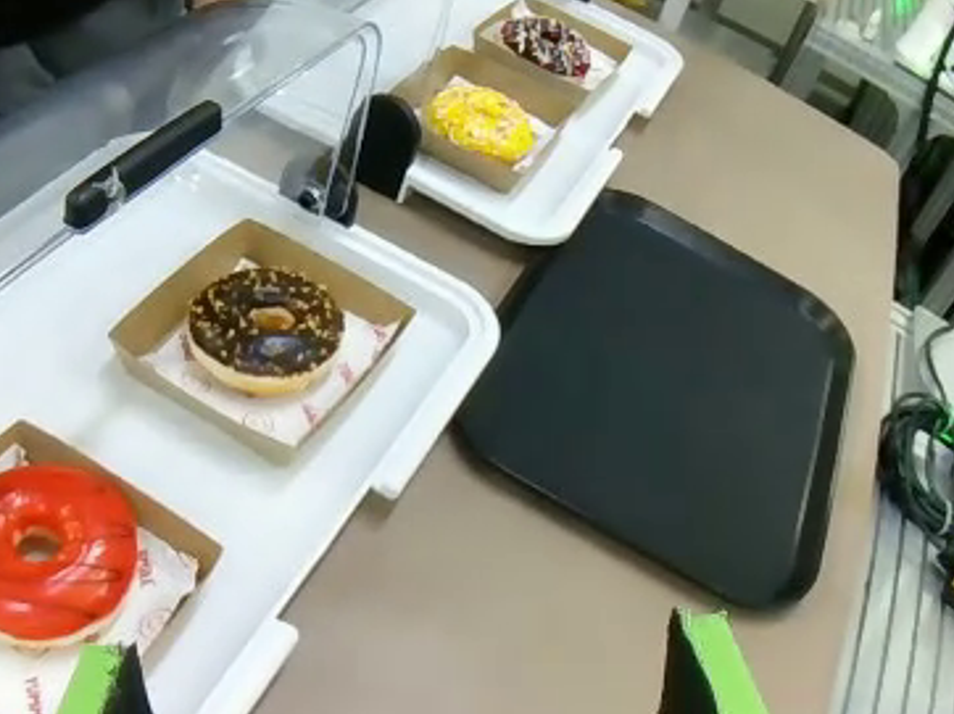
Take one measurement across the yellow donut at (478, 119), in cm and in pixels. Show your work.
True size ≈ 9.4 cm
Edge pixels: (431, 103), (536, 138)
Size in pixels = √((536 − 431)² + (138 − 103)²) = 111 px
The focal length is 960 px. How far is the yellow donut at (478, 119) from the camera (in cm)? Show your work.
Distance = focal length × true size ÷ size in pixels = 960 × 9.4 ÷ 111 = 81.3 cm
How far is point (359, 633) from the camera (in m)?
0.480
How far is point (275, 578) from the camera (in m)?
0.483
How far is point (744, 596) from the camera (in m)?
0.537
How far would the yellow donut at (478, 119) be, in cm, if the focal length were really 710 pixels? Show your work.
Distance = focal length × true size ÷ size in pixels = 710 × 9.4 ÷ 111 = 60.1 cm
